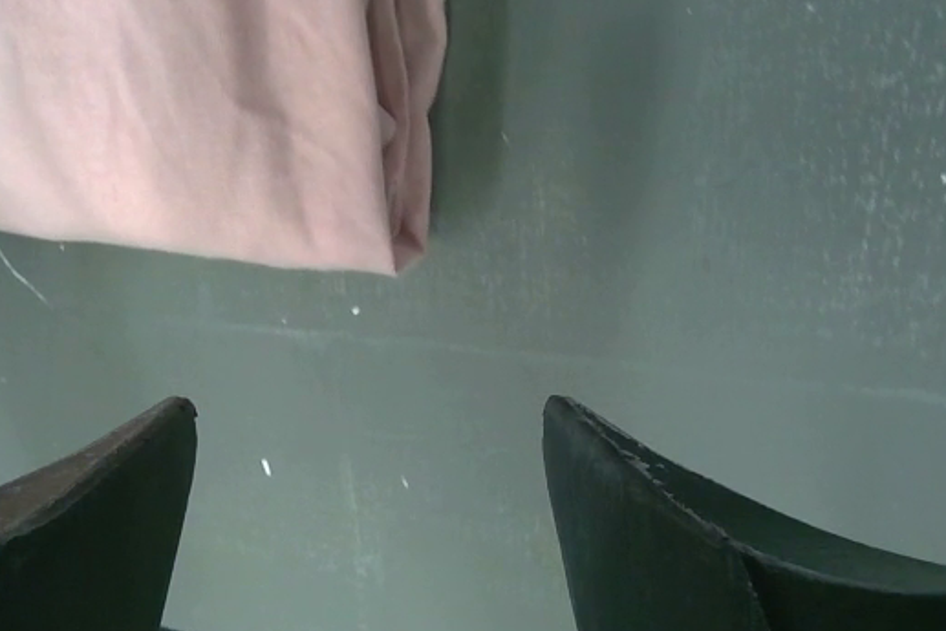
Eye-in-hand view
- sideways move needed to align with the pink cloth at 156,59?
- 0.055m to the left
